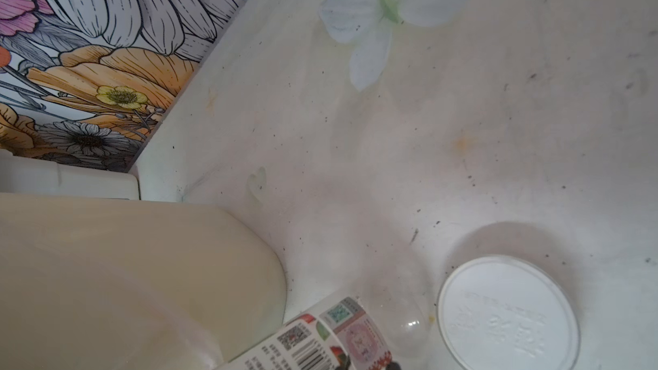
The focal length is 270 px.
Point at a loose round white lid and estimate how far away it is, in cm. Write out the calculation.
Position in the image: (508, 325)
Edge pixels: (453, 358), (563, 291)
Apparent span = sqrt((563 - 453)^2 + (358 - 291)^2) = 129 px
Actual span ≈ 6.9 cm
Distance = focal length * actual span / apparent span = 270 * 6.9 / 129 = 14.4 cm
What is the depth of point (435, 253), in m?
0.176
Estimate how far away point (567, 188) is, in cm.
13.3
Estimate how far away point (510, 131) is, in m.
0.147
